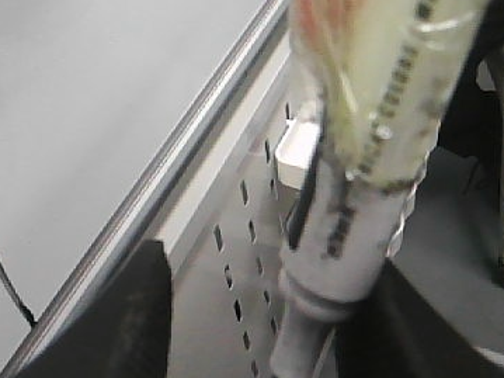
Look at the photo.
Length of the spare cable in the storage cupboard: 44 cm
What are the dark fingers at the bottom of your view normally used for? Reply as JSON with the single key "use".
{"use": "gripping and holding objects"}
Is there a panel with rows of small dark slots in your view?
Yes, there is.
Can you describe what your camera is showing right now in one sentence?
A blurry white and pale-yellow object with a narrowed end is close to the camera between dark gripper fingers, with a grey surface and a panel with rows of dark slots behind it.
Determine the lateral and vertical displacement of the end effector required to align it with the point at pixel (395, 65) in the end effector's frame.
Right: 1.6 centimeters / up: 4.6 centimeters.
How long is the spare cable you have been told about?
The spare cable is 44 cm long.
